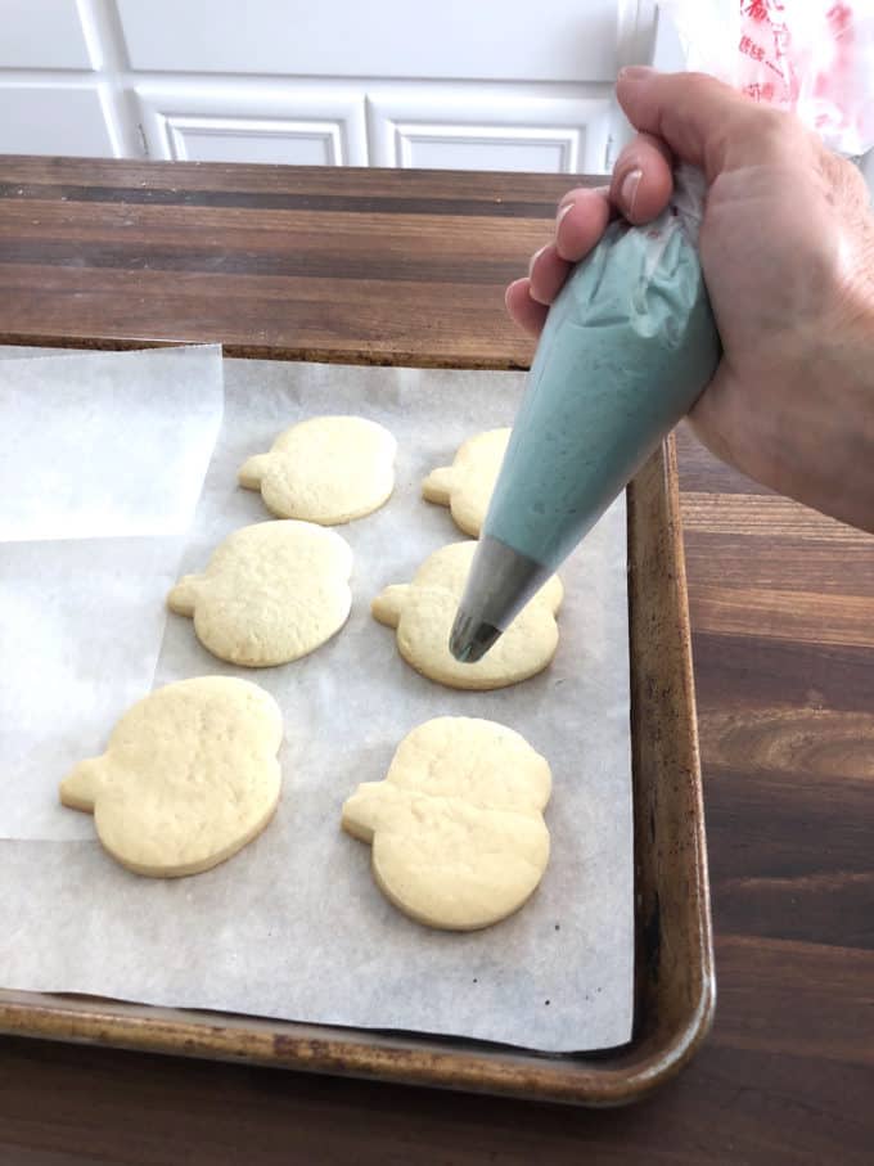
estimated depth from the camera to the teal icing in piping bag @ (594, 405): 0.429 metres
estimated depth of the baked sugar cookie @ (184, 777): 0.526 metres
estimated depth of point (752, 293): 0.455 metres
